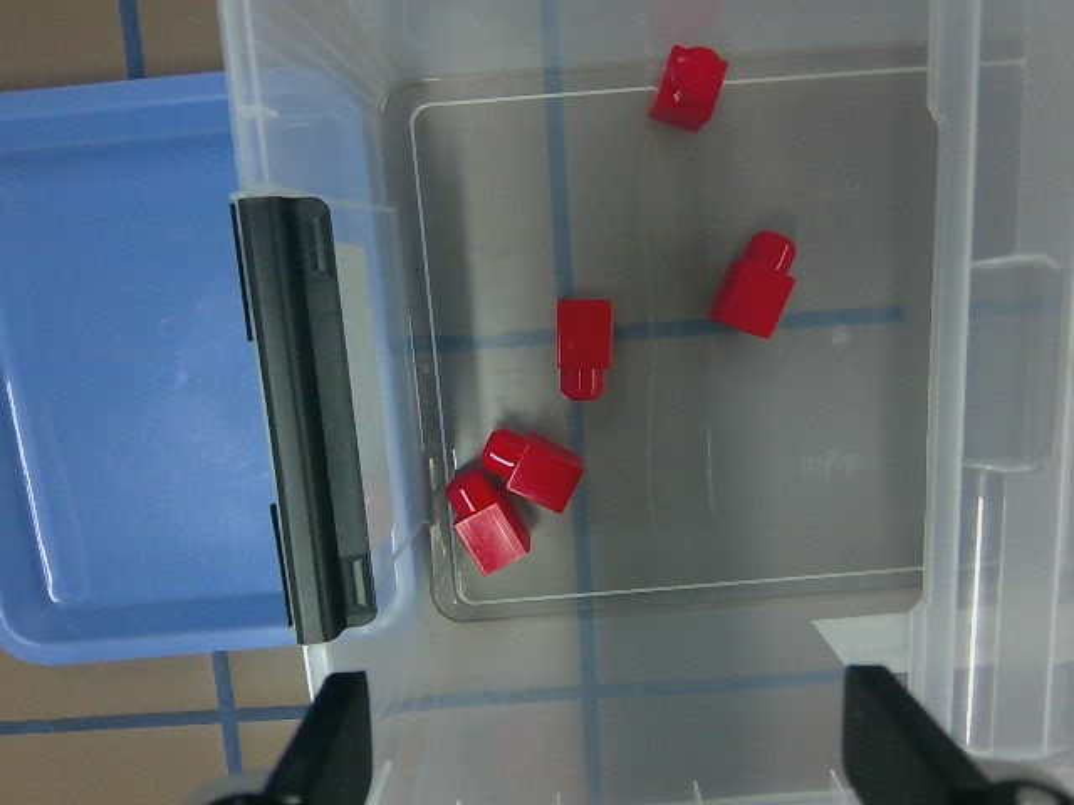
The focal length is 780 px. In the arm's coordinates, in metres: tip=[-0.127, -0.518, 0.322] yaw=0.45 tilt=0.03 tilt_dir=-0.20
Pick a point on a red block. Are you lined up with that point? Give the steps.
Red block: pixel (542, 470)
Where the gripper would land: (555, 433)
Gap right in the image ~ -0.008 m
Gap up in the image ~ -0.015 m
Image right, in the arm's axes = (cos(yaw), sin(yaw)) = (cos(0.45), sin(0.45)) = (0.900, 0.435)
Image up, in the arm's axes = (-sin(yaw), cos(yaw)) = (-0.435, 0.900)
Move = gap right * image right + gap up * image up = -0.008 * (0.900, 0.435) + (-0.015) * (-0.435, 0.900) = (-0.001, -0.017) m
New position = tip + move = (-0.127, -0.518) + (-0.001, -0.017) = (-0.128, -0.535) m
Length of the move = sqrt((-0.001)**2 + (-0.017)**2) = 0.017 m
Lined up (within 0.02 m)? 0.017 < 0.02, so yes
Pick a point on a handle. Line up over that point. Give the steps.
Handle: pixel (281, 233)
Where the gripper would land: (555, 433)
Gap right in the image ~ -0.105 m
Gap up in the image ~ 0.106 m
Image right, in the arm's axes = (cos(yaw), sin(yaw)) = (cos(0.45), sin(0.45)) = (0.900, 0.435)
Image up, in the arm's axes = (-sin(yaw), cos(yaw)) = (-0.435, 0.900)
Move = gap right * image right + gap up * image up = -0.105 * (0.900, 0.435) + 0.106 * (-0.435, 0.900) = (-0.141, 0.050) m
New position = tip + move = (-0.127, -0.518) + (-0.141, 0.050) = (-0.268, -0.468) m
Length of the move = sqrt((-0.141)**2 + 0.050**2) = 0.150 m
Lined up before the move (within 0.02 m)? 0.150 >= 0.02, so no
